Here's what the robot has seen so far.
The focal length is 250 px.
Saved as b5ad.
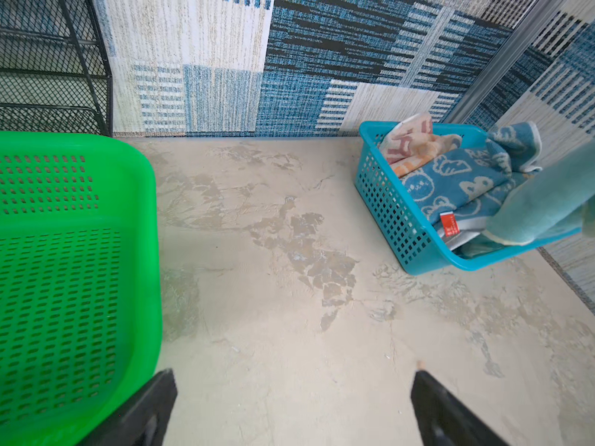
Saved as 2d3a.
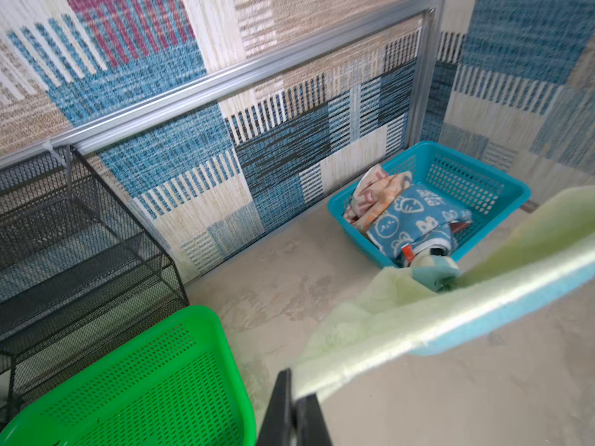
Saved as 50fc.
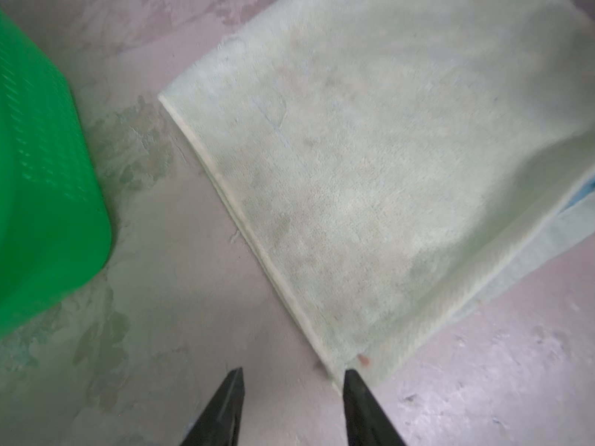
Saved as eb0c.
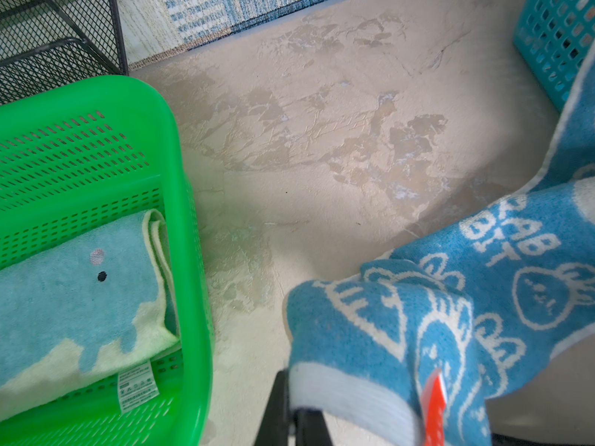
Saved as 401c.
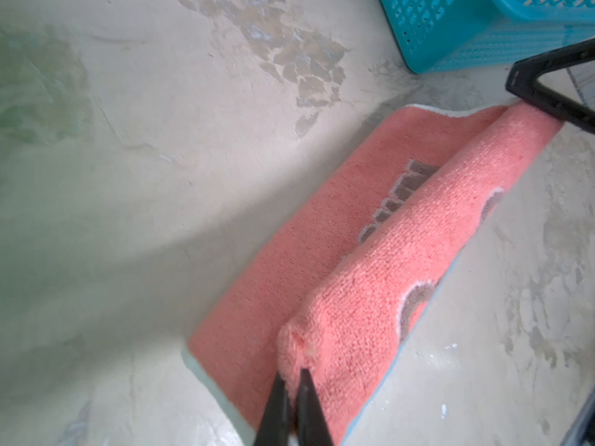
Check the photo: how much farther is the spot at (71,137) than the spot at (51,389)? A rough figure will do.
In this image, the spot at (71,137) is behind the spot at (51,389) by roughly 22 millimetres.
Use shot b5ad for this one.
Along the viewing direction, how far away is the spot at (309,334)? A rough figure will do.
The spot at (309,334) has a depth from the camera of 310 millimetres.
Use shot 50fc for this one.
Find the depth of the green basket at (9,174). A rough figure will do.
From the lens, the green basket at (9,174) is about 102 millimetres away.
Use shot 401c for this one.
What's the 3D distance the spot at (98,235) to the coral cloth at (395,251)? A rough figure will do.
The Euclidean distance from the spot at (98,235) to the coral cloth at (395,251) measures 178 millimetres.
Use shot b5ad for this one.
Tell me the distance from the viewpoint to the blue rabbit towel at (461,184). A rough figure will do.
From where the picture was taken, the blue rabbit towel at (461,184) is about 373 millimetres away.
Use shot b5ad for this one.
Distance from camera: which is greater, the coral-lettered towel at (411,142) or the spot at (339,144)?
From the camera's viewpoint, the farther of the coral-lettered towel at (411,142) and the spot at (339,144) is the spot at (339,144).
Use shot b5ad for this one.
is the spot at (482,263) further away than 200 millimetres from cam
Yep
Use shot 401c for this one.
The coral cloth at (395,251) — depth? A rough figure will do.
The camera is separated from the coral cloth at (395,251) by 131 millimetres.
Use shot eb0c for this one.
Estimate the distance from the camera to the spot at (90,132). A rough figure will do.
The estimated depth of the spot at (90,132) from the camera is 212 millimetres.
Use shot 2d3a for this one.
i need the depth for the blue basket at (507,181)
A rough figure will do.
The range from the camera to the blue basket at (507,181) is 539 millimetres.
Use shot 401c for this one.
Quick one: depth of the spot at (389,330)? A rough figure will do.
The distance from the camera to the spot at (389,330) is 122 millimetres.
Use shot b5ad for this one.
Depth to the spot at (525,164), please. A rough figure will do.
The range from the camera to the spot at (525,164) is 349 millimetres.
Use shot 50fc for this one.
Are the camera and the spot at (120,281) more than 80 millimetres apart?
Yep
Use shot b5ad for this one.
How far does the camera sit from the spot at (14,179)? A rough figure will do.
The distance between the lens and the spot at (14,179) is 246 millimetres.
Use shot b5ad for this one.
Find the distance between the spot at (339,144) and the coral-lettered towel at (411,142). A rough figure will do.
The real-world distance between the spot at (339,144) and the coral-lettered towel at (411,142) is approximately 161 millimetres.
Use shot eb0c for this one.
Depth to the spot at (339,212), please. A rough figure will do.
The spot at (339,212) is at a depth of 246 millimetres.
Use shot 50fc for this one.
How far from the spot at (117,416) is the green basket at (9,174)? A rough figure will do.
The actual distance between the green basket at (9,174) and the spot at (117,416) is close to 152 millimetres.
